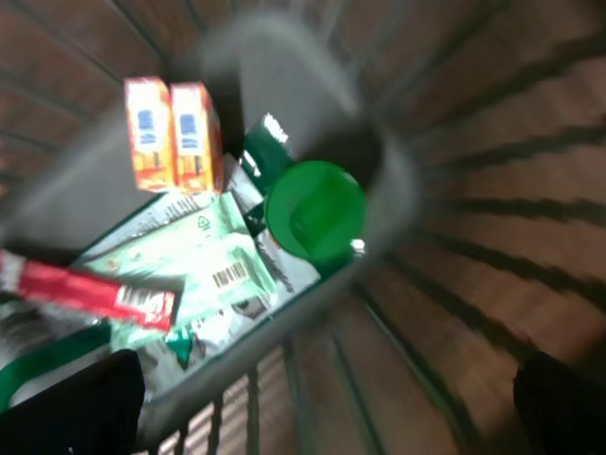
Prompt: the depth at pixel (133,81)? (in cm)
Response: That's 29.1 cm.

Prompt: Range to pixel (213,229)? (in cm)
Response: 34.2 cm from the camera.

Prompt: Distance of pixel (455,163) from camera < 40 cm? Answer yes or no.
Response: yes

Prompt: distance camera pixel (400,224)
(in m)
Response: Pixel (400,224) sits about 0.367 m away.

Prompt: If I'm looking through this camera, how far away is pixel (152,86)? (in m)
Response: 0.289 m, roughly.

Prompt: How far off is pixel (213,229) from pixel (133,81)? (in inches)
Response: Somewhere around 4.9 in.

